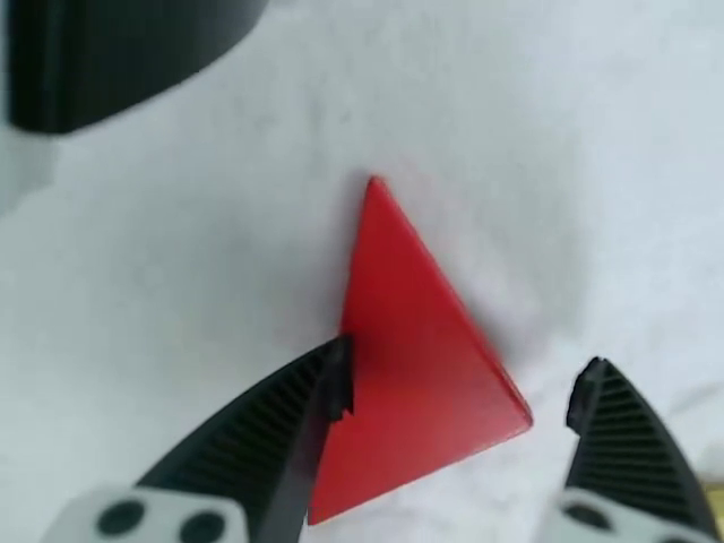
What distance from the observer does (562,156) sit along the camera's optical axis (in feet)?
0.339

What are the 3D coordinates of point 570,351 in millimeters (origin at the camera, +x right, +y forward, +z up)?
(47, 122, -19)

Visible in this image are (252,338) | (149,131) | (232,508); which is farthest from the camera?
(252,338)

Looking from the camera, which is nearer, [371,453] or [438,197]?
[438,197]

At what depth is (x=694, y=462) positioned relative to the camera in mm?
136

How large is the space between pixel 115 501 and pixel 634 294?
109mm

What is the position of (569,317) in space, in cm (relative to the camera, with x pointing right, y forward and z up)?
(4.5, 11.9, -1.1)

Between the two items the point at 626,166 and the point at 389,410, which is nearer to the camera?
the point at 626,166

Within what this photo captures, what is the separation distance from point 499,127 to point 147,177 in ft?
0.237

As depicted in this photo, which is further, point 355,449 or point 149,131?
point 355,449

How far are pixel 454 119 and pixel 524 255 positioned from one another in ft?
0.110

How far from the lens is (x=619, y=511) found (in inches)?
2.94

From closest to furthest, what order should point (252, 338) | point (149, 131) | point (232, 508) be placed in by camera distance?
point (232, 508)
point (149, 131)
point (252, 338)

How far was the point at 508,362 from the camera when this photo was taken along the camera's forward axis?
0.409ft

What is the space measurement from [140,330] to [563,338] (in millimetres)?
100

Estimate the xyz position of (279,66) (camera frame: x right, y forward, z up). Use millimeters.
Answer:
(-18, 97, 39)

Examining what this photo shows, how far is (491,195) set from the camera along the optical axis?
0.106 metres

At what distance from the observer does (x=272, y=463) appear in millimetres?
89

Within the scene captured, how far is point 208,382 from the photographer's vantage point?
0.128 metres

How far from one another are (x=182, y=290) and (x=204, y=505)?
55mm

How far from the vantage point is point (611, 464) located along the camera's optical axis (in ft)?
0.289

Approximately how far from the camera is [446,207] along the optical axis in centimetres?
10.8
